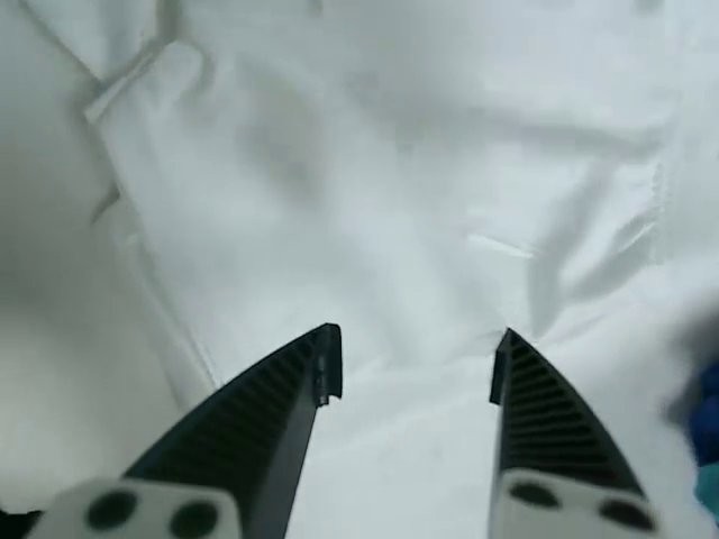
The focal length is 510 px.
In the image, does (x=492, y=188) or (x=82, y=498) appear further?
(x=492, y=188)

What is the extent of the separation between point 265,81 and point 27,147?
76 millimetres

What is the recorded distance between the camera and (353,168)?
0.529 feet

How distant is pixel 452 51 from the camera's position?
15.3cm

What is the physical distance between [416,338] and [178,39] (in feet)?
0.396

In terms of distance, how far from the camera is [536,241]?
171 mm

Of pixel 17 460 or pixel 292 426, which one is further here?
pixel 17 460

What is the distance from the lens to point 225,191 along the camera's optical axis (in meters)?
0.161

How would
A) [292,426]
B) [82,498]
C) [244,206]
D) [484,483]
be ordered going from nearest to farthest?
[82,498] → [292,426] → [244,206] → [484,483]

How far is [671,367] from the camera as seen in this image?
187 millimetres

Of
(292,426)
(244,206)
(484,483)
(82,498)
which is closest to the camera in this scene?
(82,498)

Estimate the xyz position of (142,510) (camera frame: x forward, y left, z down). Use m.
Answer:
(0.070, 0.032, 0.033)

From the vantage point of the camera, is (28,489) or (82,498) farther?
(28,489)

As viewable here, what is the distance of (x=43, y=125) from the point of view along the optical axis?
15.3 centimetres

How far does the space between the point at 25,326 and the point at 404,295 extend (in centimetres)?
12.9

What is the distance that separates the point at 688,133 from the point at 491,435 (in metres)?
0.124

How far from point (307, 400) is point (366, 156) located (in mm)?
81

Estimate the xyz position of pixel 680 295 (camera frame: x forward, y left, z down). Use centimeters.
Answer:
(17.9, -10.9, 0.9)

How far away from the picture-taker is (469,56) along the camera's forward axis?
153mm

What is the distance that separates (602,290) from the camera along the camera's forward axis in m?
0.177

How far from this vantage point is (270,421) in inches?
3.77

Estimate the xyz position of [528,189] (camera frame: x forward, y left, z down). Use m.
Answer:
(0.166, -0.052, -0.026)
